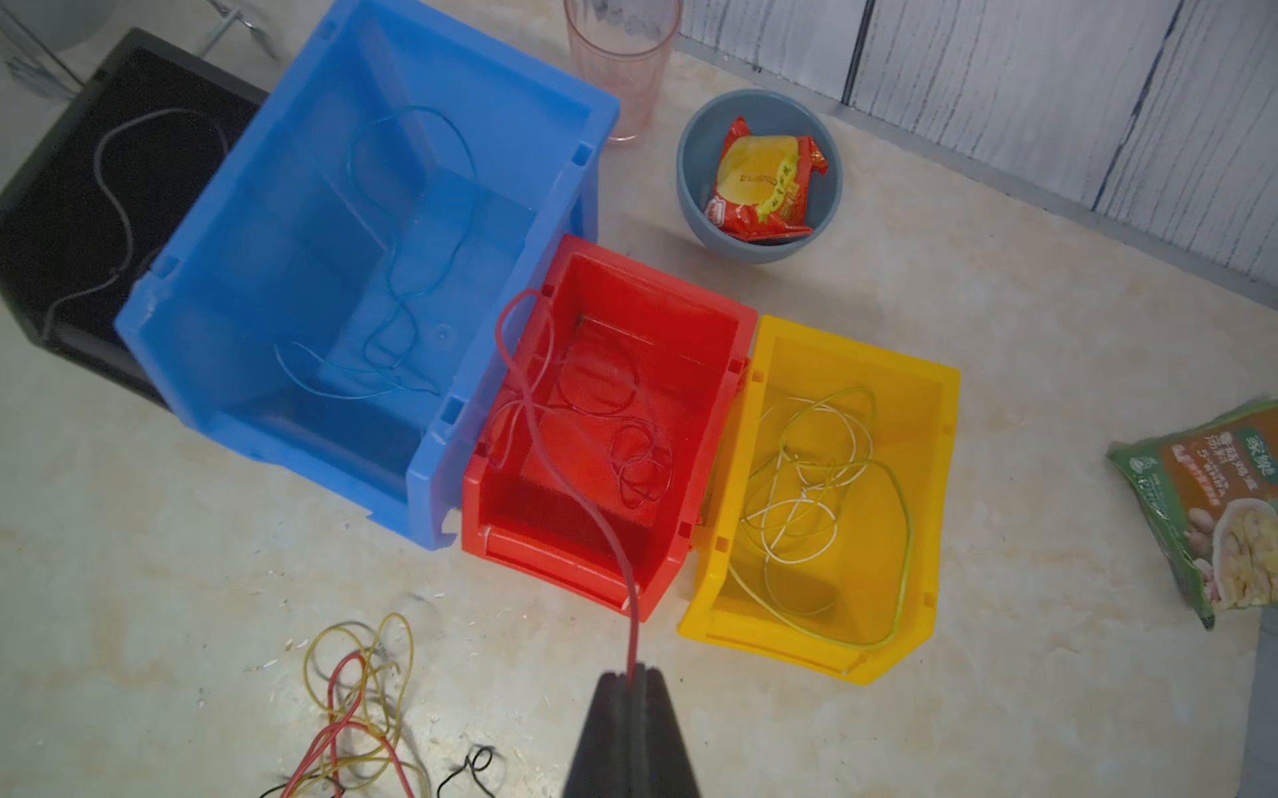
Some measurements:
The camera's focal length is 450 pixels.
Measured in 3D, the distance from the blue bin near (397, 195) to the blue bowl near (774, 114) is 10.6 inches.
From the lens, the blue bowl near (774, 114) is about 12.8 inches away.
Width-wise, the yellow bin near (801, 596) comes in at 5.0 inches.
